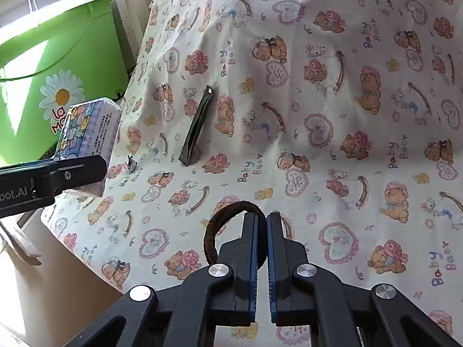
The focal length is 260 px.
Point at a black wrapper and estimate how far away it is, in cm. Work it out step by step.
Position in the image: (196, 128)
Edges: (183, 165), (211, 87)
Apparent size = sqrt((211 - 183)^2 + (165 - 87)^2) = 83 px
True size: about 10.5 cm
Distance = focal length * true size / apparent size = 260 * 10.5 / 83 = 32.9 cm
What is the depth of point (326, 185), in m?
0.228
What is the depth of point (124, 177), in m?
0.316
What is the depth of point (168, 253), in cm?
20.8
